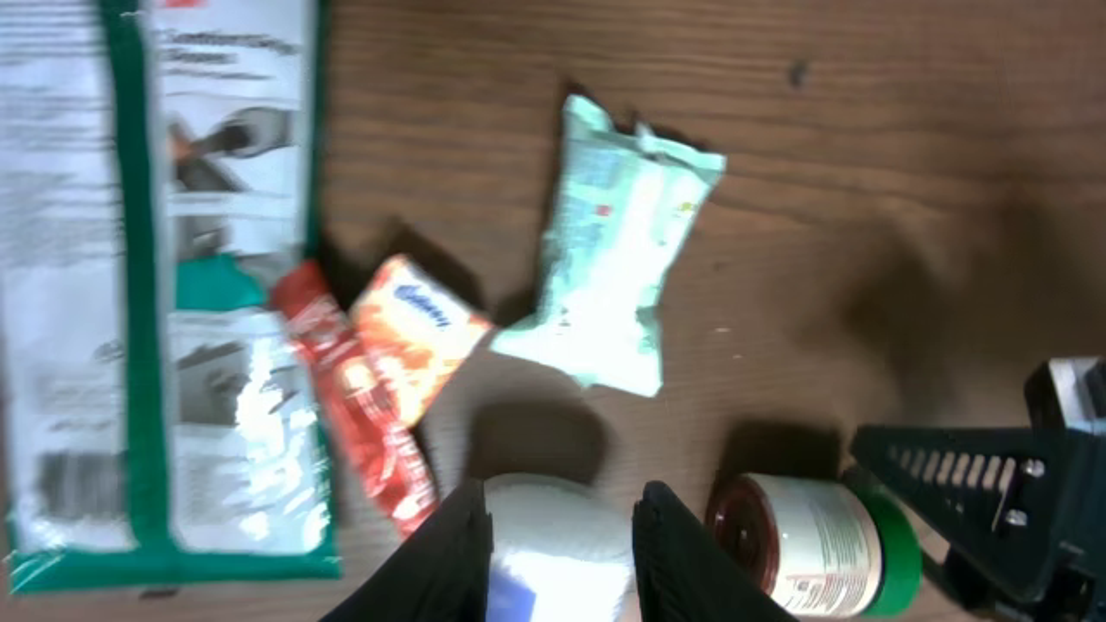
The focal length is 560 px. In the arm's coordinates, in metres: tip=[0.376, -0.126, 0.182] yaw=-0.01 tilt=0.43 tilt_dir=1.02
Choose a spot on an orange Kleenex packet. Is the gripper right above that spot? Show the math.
Orange Kleenex packet: at (420, 329)
Going straight down, the gripper lands at: (470, 352)
Error right in the picture ~ -0.022 m
Error up in the picture ~ 0.012 m
Picture right, in the arm's axes = (cos(yaw), sin(yaw)) = (cos(-0.01), sin(-0.01)) = (1.000, -0.010)
Picture up, in the arm's axes = (-sin(yaw), cos(yaw)) = (0.010, 1.000)
Move = error right * picture right + error up * picture up = -0.022 * (1.000, -0.010) + 0.012 * (0.010, 1.000) = (-0.022, 0.012) m
New position = tip + move = (0.376, -0.126) + (-0.022, 0.012) = (0.354, -0.114) m
Length of the move = sqrt((-0.022)**2 + 0.012**2) = 0.025 m
Lined up (within 0.02 m)? 0.025 >= 0.02, so no
